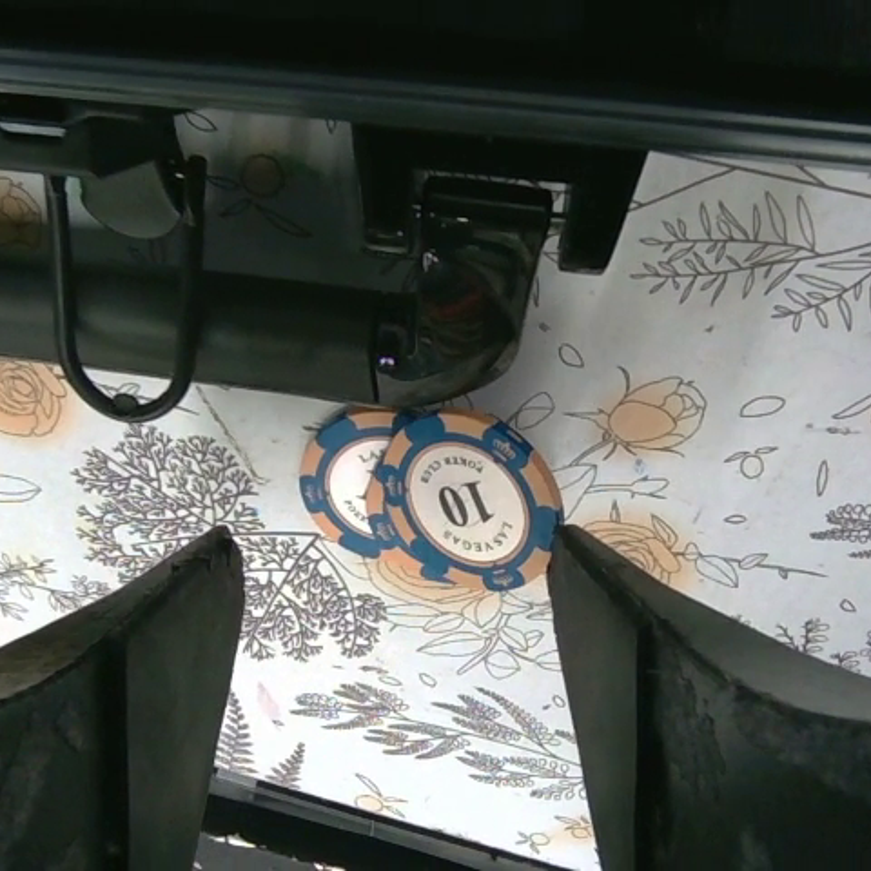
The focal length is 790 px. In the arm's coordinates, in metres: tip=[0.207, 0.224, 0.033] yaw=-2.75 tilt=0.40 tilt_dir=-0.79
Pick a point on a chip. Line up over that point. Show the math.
Chip: pixel (463, 499)
Where the gripper would land: (407, 497)
Offset right in the image ≈ 0.011 m
Offset up in the image ≈ 0.001 m
Image right, in the arm's axes = (cos(yaw), sin(yaw)) = (cos(-2.75), sin(-2.75)) = (-0.924, -0.382)
Image up, in the arm's axes = (-sin(yaw), cos(yaw)) = (0.382, -0.924)
Move = offset right × image right + offset up × image up = 0.011 × (-0.924, -0.382) + 0.001 × (0.382, -0.924) = (-0.010, -0.005) m
New position = tip + move = (0.207, 0.224) + (-0.010, -0.005) = (0.197, 0.219) m
Distance to move = √((-0.010)² + (-0.005)²) = 0.011 m
Lined up to begin with (within 0.02 m)? 0.011 < 0.02, so yes
